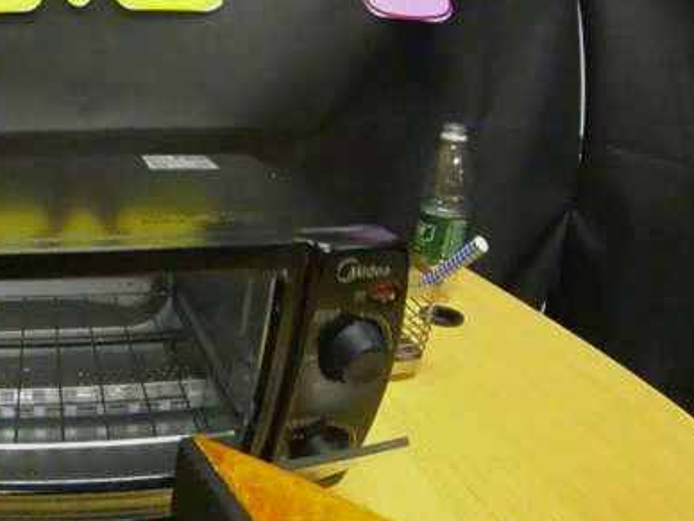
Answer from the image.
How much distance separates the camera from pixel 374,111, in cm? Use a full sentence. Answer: The z-distance from the camera to pixel 374,111 is 75.5 centimeters.
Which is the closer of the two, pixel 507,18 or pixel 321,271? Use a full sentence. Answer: Of pixel 507,18 and pixel 321,271, the one in front from the camera's view is pixel 321,271.
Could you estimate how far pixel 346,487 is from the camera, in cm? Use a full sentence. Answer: The camera depth at pixel 346,487 is 31.0 centimeters.
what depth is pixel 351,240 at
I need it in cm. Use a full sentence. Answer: The distance between the lens and pixel 351,240 is 23.3 centimeters.
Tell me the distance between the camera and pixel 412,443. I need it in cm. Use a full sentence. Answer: The range from the camera to pixel 412,443 is 36.0 centimeters.
